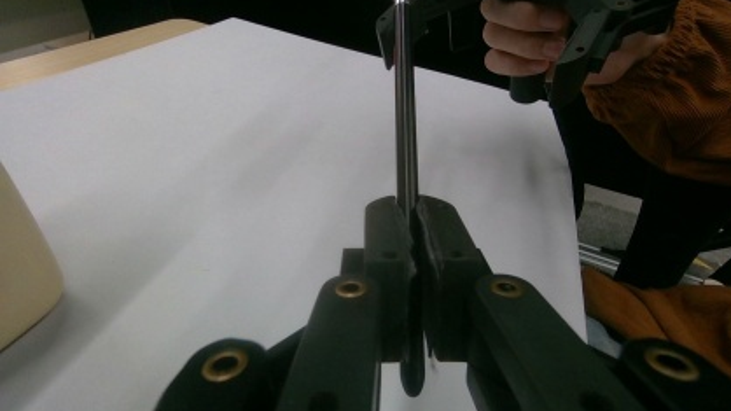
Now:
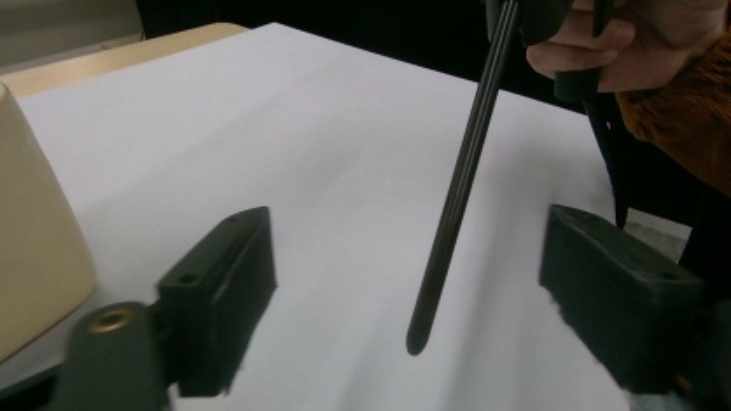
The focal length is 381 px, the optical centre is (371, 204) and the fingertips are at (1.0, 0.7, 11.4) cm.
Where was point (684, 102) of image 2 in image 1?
[630, 93]
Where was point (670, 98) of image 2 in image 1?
[620, 90]
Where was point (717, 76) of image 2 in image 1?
[658, 74]
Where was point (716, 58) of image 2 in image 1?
[658, 59]
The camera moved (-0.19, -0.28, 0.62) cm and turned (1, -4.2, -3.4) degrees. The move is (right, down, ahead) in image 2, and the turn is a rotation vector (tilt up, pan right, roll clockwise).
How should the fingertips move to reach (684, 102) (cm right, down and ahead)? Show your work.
In image 1: (630, 93)
Lens distortion: small
With the camera's turn undone = (630, 93) rotated by (-1, 4.2, 3.4) degrees = (678, 111)
Disparity in y = 111 - 102 = 9 px, too small to triangulate
Depth by eye: about 23.4 cm
Right of the camera: about 19.5 cm
Down from the camera: about -6.4 cm
Offset = (right, down, depth) - fingertips = (19.5, -6.4, 23.4) - (1.0, 0.7, 11.4) = (18.5, -7.1, 12.0) cm
Would the fingertips close on that exact spot? no
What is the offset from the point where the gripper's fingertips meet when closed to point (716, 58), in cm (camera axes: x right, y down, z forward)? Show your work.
In image 1: (658, 59)
Lens distortion: too large to triangulate
Depth by eye: about 22.0 cm
Right of the camera: about 20.1 cm
Down from the camera: about -8.5 cm
Offset = (right, down, depth) - fingertips = (20.1, -8.5, 22.0) - (1.0, 0.7, 11.4) = (19.1, -9.2, 10.6) cm
Would the fingertips close on that exact spot? no
